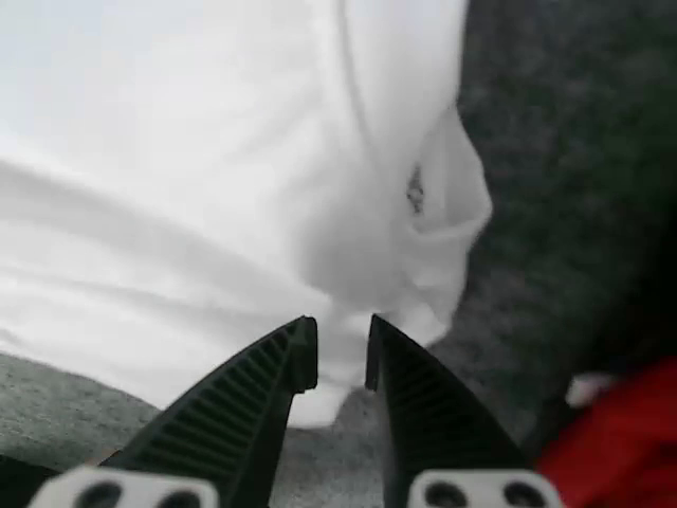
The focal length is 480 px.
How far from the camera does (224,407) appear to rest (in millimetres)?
94

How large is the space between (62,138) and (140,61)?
3.5cm

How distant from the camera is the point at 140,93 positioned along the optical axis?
0.11m

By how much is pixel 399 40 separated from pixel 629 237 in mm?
75

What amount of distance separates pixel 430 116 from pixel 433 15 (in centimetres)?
2.1

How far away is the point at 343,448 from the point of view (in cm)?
21.1

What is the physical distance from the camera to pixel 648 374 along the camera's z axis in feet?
0.36

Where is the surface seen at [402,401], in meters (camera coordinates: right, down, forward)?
(0.011, 0.029, 0.096)

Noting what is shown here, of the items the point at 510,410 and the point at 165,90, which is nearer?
the point at 165,90

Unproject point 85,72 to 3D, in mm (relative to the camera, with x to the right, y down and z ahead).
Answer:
(-61, -42, 112)

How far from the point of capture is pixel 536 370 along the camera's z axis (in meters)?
0.16

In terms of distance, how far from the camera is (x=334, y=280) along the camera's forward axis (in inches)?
5.30

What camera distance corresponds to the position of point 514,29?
92 millimetres

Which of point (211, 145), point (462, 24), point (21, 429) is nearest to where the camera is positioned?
point (462, 24)

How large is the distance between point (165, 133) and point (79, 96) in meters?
0.02

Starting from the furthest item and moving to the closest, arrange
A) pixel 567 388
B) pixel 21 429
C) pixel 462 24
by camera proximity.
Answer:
pixel 21 429 → pixel 567 388 → pixel 462 24

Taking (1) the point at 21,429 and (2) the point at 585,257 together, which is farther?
(1) the point at 21,429

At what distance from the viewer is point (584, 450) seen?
0.13 metres

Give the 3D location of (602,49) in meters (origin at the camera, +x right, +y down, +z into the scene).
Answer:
(0.049, -0.039, 0.092)

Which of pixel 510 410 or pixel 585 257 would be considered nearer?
pixel 585 257

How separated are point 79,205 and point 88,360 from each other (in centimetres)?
8.2

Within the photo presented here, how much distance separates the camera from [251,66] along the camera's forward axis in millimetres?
105

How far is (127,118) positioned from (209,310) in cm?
6.8
